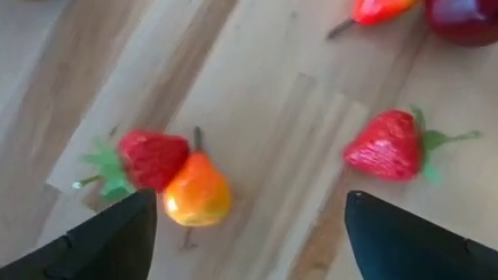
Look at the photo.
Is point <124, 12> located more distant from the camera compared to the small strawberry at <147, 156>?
yes
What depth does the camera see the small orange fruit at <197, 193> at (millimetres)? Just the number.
159
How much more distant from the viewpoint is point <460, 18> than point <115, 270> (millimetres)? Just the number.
100
